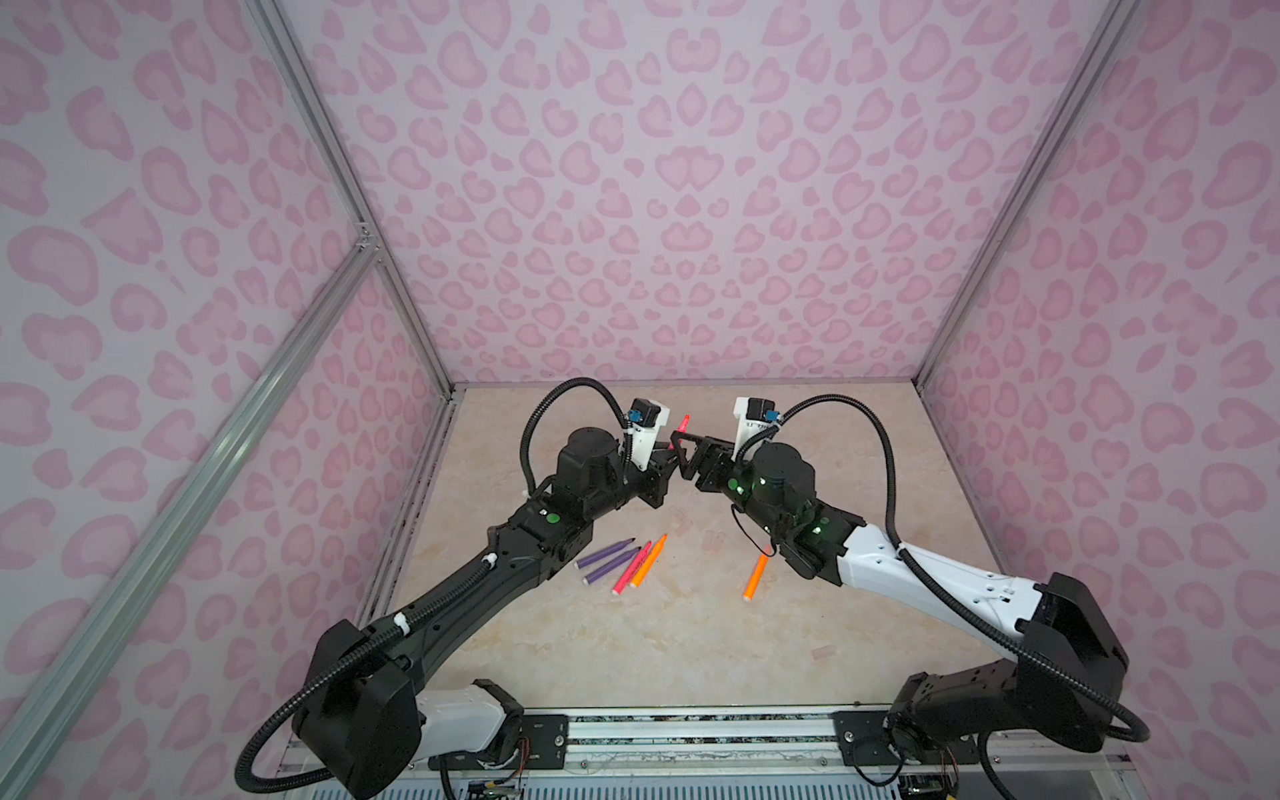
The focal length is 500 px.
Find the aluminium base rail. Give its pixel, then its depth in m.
(542, 741), 0.744 m
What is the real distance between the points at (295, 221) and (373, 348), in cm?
26.6
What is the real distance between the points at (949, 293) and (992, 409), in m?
0.265
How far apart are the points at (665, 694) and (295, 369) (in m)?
0.748
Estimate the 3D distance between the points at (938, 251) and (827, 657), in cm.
80.7
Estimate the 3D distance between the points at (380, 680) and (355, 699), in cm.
6.8
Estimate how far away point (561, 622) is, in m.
0.872
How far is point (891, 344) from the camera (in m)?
1.188
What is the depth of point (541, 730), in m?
0.754
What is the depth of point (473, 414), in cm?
118.8
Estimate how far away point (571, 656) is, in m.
0.838
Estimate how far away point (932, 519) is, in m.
0.995
